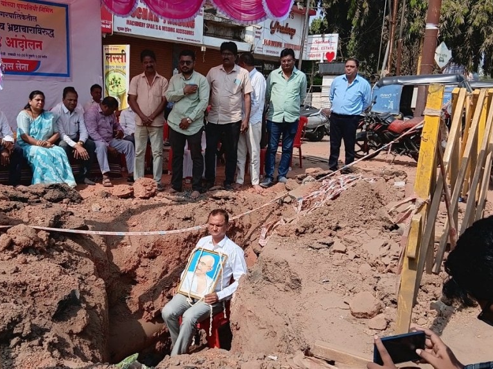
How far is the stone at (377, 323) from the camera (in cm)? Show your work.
Opposite edges: (367, 323), (387, 323)
Actual size ≈ 14.0 cm
Apparent size = 387 − 367 = 20 px
Focal length ≈ 460 px
Distance = focal length × actual size / apparent size = 460 × 14.0 / 20 = 322.0 cm
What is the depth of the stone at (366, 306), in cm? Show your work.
Opposite edges: (348, 304), (381, 304)
Actual size ≈ 23.6 cm
Apparent size = 381 − 348 = 33 px
Distance = focal length × actual size / apparent size = 460 × 23.6 / 33 = 329.0 cm
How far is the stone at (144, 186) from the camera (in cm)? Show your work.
Opposite edges: (132, 187), (156, 187)
Actual size ≈ 30.5 cm
Apparent size = 156 − 132 = 24 px
Distance = focal length × actual size / apparent size = 460 × 30.5 / 24 = 584.6 cm
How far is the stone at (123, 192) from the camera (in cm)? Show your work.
Opposite edges: (111, 191), (133, 191)
Actual size ≈ 28.5 cm
Apparent size = 133 − 111 = 22 px
Distance = focal length × actual size / apparent size = 460 × 28.5 / 22 = 595.9 cm
